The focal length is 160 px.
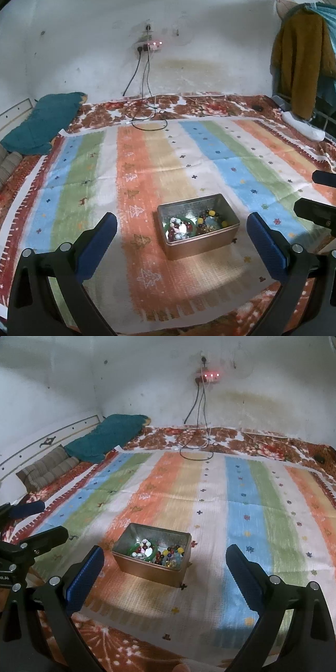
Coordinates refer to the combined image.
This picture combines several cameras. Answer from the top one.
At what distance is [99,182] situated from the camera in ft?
1.49

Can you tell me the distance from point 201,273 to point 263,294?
0.13 meters

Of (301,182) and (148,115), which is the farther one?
(148,115)

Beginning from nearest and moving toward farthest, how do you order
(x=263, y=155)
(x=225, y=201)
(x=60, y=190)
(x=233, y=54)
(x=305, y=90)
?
(x=225, y=201) → (x=60, y=190) → (x=263, y=155) → (x=305, y=90) → (x=233, y=54)

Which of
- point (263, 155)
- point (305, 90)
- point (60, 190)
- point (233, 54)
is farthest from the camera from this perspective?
point (233, 54)

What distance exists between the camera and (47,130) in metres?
0.65

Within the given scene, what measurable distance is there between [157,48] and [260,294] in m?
1.25

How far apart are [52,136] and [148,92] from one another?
2.377 ft

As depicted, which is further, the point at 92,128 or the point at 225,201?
the point at 92,128

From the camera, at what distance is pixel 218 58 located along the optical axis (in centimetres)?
99.5

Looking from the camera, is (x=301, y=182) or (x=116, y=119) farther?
(x=116, y=119)

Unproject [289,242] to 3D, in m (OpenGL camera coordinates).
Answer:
(0.275, -0.172, -0.260)

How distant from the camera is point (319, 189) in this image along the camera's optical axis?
399mm

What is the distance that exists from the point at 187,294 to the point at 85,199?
0.34 metres

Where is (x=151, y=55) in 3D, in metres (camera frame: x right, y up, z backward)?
(-0.130, 0.777, -0.920)

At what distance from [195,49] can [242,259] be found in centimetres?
125.3

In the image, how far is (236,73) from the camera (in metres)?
1.08

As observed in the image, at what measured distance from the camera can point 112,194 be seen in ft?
1.36

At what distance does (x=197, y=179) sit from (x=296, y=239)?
1.076 feet

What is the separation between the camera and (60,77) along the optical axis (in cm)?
84.6

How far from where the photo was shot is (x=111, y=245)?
290 millimetres

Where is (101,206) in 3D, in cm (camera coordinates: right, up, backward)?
(-17.3, -9.6, -38.0)

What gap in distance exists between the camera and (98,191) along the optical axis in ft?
1.39
